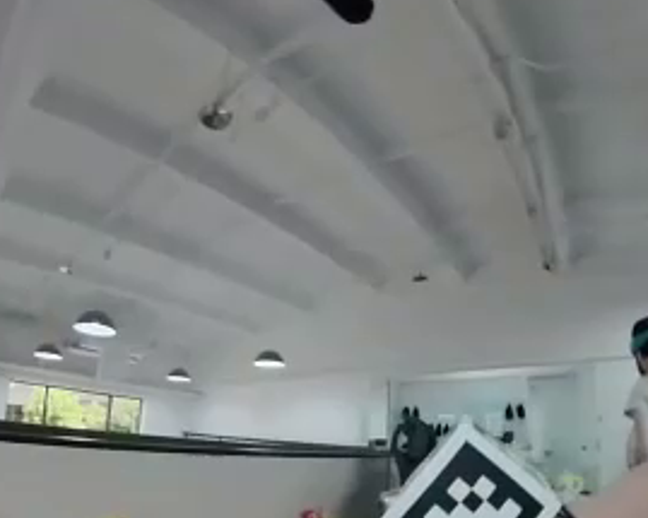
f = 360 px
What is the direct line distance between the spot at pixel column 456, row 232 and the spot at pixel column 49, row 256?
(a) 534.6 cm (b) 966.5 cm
a
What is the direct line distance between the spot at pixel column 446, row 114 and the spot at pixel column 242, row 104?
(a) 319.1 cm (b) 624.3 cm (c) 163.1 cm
c
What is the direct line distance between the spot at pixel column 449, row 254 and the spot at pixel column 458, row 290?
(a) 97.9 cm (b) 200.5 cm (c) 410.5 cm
a
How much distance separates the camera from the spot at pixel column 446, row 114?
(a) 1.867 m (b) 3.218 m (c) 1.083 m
b
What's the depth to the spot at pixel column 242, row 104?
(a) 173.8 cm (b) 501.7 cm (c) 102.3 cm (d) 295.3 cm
d
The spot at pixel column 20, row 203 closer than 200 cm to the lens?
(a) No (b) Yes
a
